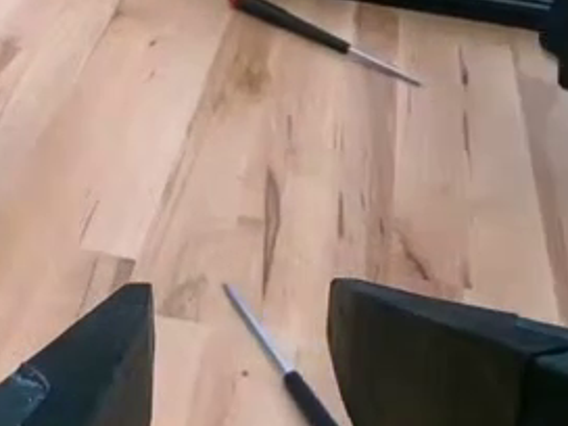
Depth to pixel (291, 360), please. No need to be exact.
Close to 33 cm.
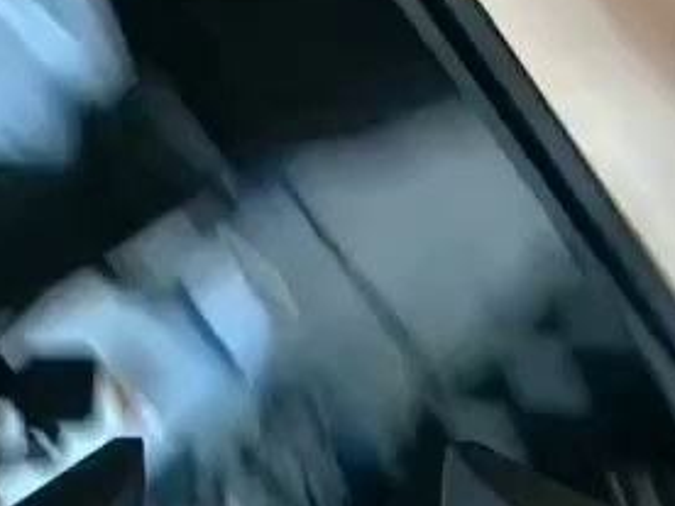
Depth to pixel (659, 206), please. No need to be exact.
Close to 17 cm.
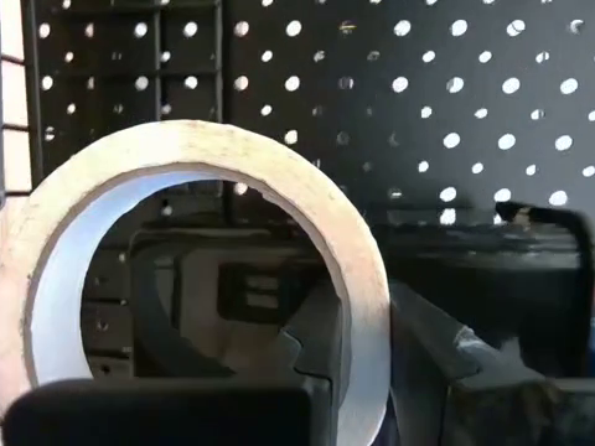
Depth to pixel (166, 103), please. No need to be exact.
Close to 20 cm.
